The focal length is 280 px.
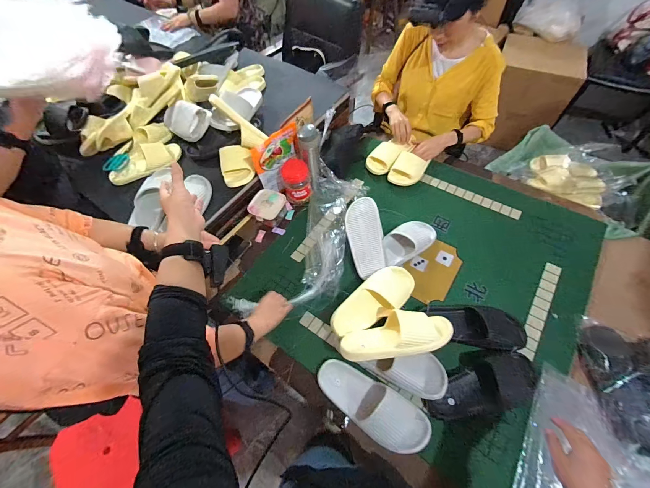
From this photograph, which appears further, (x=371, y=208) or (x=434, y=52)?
(x=434, y=52)

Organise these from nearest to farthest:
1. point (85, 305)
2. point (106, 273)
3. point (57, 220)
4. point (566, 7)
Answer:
point (85, 305) < point (106, 273) < point (57, 220) < point (566, 7)

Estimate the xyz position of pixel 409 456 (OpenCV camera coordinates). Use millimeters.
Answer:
(179, 451, 591)

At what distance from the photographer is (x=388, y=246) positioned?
2.717 feet

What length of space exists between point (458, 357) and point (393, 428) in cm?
22.6

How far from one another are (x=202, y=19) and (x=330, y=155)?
3.462 ft

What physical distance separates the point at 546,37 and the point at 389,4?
117.3 cm

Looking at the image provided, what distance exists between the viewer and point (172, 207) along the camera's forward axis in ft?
1.49

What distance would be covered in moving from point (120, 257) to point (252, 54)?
1023mm

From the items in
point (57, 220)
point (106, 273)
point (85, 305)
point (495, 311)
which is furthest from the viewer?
point (495, 311)

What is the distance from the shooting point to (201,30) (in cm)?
139.5

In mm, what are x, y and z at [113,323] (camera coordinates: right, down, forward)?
(-268, 101, 352)

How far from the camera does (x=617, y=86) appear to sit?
4.861ft

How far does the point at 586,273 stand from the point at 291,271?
0.81 m

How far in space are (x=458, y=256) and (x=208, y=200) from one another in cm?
77.5

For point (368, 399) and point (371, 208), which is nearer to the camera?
point (368, 399)

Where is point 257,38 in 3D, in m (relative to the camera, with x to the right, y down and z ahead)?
(-0.367, -1.112, 1.507)

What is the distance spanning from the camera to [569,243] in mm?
792

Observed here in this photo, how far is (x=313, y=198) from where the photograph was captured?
37.31 inches

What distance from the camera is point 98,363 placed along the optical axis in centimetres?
34.7

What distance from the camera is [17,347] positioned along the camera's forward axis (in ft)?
0.92

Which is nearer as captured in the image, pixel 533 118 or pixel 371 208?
pixel 371 208

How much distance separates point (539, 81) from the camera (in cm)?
136.8
